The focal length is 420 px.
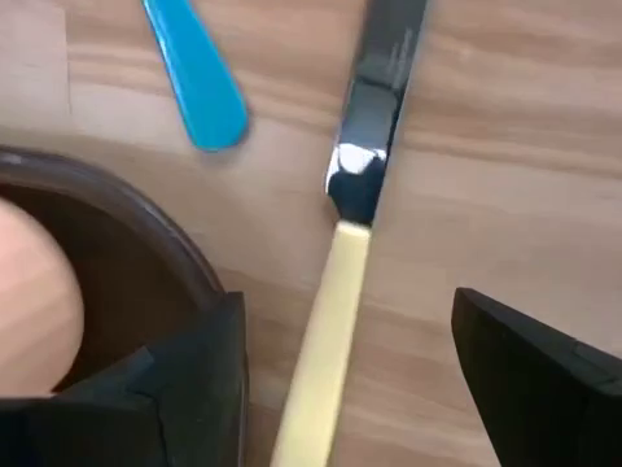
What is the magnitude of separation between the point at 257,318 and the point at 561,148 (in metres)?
0.109

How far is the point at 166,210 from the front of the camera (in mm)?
150

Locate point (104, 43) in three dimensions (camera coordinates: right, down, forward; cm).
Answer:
(-6.9, -6.3, 13.9)

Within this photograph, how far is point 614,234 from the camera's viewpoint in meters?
0.116

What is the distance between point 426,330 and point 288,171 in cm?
6.8

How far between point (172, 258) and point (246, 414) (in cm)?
6.8

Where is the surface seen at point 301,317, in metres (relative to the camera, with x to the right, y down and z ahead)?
(-0.003, 0.029, 0.147)

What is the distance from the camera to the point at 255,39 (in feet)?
0.410

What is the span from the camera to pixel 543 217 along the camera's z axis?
0.392ft

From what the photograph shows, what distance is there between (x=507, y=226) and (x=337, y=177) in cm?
5.1

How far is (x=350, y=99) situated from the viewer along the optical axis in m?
0.117

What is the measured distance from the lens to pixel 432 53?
11.3 cm

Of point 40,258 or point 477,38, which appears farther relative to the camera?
point 40,258

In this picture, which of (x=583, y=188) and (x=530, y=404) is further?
(x=583, y=188)

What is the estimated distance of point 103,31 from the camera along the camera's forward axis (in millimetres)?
137

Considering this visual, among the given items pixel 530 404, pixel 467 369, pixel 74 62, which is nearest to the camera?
pixel 530 404

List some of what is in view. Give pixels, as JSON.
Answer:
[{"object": "cream-handled knife", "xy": [324, 330]}]

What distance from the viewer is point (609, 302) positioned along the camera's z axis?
0.122 m
